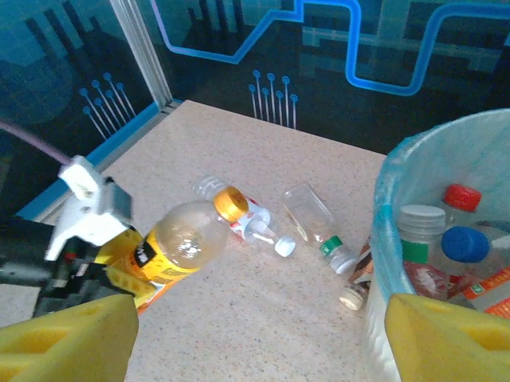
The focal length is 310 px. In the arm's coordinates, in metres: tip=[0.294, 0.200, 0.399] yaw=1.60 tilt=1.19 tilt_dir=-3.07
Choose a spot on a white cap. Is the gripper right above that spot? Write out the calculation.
White cap: at (284, 247)
Where the gripper would land: below the picture
Offset right in the picture ~ -0.001 m
Offset up in the picture ~ 0.233 m
Picture right, in the arm's axes = (cos(yaw), sin(yaw)) = (cos(1.60), sin(1.60)) = (-0.029, 1.000)
Picture up, in the arm's axes = (-sin(yaw), cos(yaw)) = (-1.000, -0.029)
Move = offset right * picture right + offset up * picture up = -0.001 * (-0.029, 1.000) + 0.233 * (-1.000, -0.029) = (-0.233, -0.008) m
New position = tip + move = (0.294, 0.200) + (-0.233, -0.008) = (0.061, 0.192) m
Length of the move = sqrt((-0.233)**2 + (-0.008)**2) = 0.233 m
Lined up (within 0.02 m)? 0.233 >= 0.02, so no
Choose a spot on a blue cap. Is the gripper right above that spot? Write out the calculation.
Blue cap: at (464, 244)
Where the gripper would land: below the picture
Offset right in the picture ~ 0.155 m
Offset up in the picture ~ 0.105 m
Picture right, in the arm's axes = (cos(yaw), sin(yaw)) = (cos(1.60), sin(1.60)) = (-0.029, 1.000)
Picture up, in the arm's axes = (-sin(yaw), cos(yaw)) = (-1.000, -0.029)
Move = offset right * picture right + offset up * picture up = 0.155 * (-0.029, 1.000) + 0.105 * (-1.000, -0.029) = (-0.109, 0.152) m
New position = tip + move = (0.294, 0.200) + (-0.109, 0.152) = (0.185, 0.352) m
Length of the move = sqrt((-0.109)**2 + 0.152**2) = 0.187 m
Lined up (within 0.02 m)? 0.187 >= 0.02, so no
